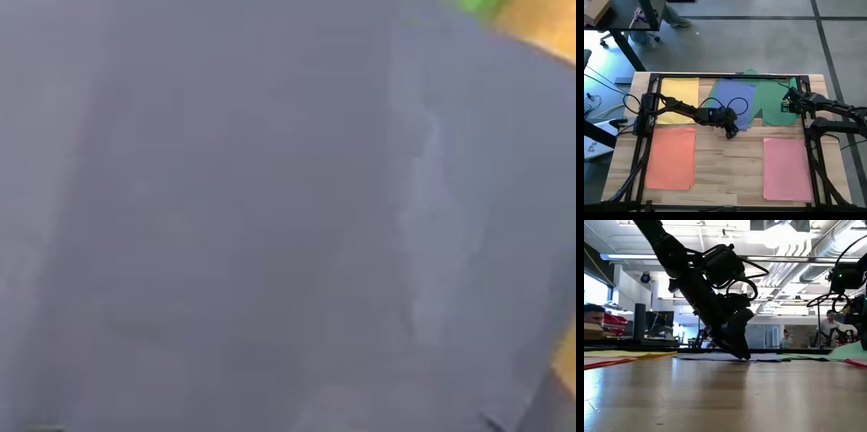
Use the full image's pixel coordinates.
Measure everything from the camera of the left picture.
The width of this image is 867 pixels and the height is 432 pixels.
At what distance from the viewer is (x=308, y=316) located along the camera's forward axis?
12.2 centimetres

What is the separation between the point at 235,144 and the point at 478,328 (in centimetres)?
3.9

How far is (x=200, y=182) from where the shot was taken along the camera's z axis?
12.6 cm

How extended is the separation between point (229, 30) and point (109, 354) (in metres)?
0.049

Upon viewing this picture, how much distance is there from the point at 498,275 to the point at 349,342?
0.070 feet

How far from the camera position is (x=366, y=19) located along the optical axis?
13.8 cm

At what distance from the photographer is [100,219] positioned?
12.2cm

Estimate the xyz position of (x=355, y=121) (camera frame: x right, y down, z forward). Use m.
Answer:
(0.008, -0.012, 0.133)

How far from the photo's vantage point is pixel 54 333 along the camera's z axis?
115 mm

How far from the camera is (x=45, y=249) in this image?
0.119 metres

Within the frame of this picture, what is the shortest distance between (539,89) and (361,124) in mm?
25

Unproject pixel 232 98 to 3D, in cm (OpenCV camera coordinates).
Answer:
(-0.8, -1.6, 13.1)

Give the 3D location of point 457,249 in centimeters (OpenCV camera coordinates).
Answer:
(2.1, 0.5, 12.8)

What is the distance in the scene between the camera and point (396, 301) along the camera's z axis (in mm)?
124

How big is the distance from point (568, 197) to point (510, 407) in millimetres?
29

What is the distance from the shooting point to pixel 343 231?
12.7 cm

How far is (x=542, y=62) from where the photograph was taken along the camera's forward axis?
13.9 cm
